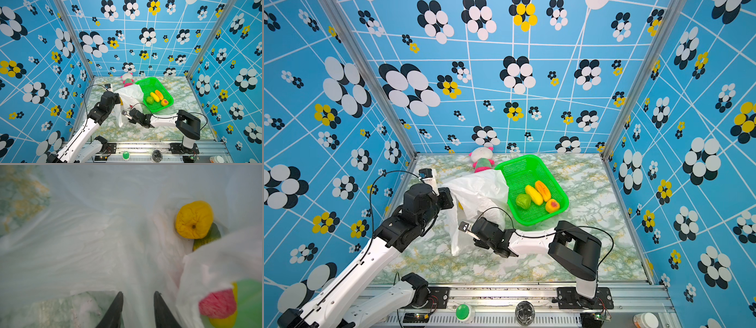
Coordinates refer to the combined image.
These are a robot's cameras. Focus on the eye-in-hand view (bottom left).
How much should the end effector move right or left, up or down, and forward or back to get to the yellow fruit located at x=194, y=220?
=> Right by 10.3 cm, then up by 4.9 cm, then forward by 10.3 cm.
